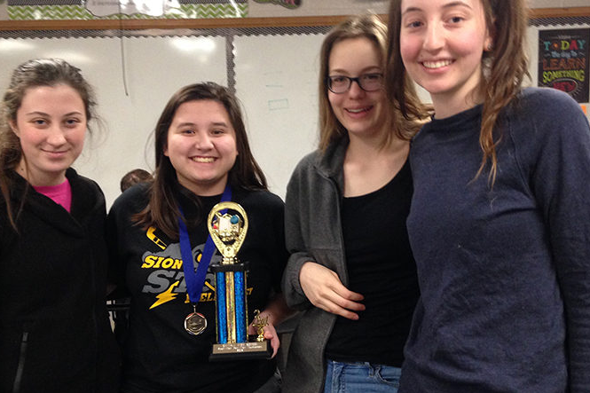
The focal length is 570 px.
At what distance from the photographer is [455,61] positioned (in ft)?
3.48

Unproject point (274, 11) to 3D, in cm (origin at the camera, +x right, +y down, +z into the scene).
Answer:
(-16, -143, 446)

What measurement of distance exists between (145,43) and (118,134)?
0.73 metres

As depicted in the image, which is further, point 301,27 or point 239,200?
point 301,27

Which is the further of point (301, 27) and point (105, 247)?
point (301, 27)

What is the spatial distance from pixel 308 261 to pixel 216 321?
29 cm

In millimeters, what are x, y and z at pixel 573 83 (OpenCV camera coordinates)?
(2182, -882, 4410)

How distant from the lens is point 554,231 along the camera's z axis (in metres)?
0.93

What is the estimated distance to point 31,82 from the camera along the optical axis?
4.59ft

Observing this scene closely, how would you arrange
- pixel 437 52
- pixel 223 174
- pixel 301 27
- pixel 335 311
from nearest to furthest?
pixel 437 52, pixel 335 311, pixel 223 174, pixel 301 27

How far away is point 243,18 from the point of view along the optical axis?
4434 millimetres

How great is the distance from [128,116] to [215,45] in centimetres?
88

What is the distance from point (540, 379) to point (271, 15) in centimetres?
395

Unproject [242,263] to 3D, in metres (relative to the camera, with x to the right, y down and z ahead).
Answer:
(-0.13, 0.17, 1.48)

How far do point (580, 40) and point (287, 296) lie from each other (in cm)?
394

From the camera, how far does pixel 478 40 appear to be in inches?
41.3

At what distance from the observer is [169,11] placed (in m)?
4.40

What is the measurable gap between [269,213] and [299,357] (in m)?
0.41

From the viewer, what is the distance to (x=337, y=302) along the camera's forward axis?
1.30 metres

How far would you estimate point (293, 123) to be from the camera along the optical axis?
4550 millimetres

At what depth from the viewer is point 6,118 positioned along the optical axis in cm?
142

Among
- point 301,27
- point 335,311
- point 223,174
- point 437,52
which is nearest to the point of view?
point 437,52

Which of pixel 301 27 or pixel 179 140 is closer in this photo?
pixel 179 140
